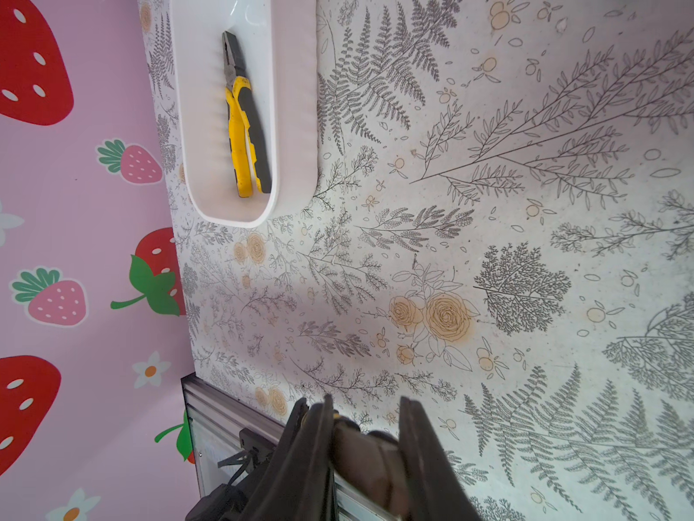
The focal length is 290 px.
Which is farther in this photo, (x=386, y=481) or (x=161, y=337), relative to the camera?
(x=161, y=337)

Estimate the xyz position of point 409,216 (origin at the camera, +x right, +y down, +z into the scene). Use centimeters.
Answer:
(5.4, -3.6, 24.9)

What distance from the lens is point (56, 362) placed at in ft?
1.585

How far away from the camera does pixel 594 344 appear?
18.1 cm

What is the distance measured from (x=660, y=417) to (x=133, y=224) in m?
0.707

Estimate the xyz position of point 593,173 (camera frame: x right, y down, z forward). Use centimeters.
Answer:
(14.9, -4.9, 16.8)

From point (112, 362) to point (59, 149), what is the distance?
33.5cm

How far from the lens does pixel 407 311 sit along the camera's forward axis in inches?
10.46

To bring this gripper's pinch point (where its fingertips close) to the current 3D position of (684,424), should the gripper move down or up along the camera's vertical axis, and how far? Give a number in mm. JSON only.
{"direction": "down", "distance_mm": 39}

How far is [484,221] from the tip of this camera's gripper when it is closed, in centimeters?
16.9

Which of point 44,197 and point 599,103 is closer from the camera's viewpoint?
point 599,103

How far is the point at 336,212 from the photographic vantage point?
29.9cm

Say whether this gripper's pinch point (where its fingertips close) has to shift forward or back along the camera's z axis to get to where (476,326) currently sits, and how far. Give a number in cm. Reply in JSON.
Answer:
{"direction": "forward", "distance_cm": 13.2}

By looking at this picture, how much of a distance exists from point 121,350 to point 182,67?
466 millimetres

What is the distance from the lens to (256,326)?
42.5 cm

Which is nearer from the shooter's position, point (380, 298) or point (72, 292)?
point (380, 298)

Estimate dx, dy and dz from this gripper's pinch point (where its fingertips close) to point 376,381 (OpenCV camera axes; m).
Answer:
(0.026, 0.067, 0.206)

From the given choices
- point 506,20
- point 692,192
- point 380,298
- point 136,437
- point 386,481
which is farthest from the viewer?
point 136,437

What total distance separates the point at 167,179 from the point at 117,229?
0.121m

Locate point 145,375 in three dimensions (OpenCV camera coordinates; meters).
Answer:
(-0.378, 0.202, 0.575)

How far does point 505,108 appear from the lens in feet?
0.628

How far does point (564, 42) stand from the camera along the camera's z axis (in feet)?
0.548

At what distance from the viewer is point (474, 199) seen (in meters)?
0.213

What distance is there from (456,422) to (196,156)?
0.368 metres

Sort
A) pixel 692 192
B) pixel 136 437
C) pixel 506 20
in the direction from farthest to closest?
pixel 136 437, pixel 506 20, pixel 692 192

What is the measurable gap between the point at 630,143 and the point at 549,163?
0.039 m

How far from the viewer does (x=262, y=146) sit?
33.9 cm
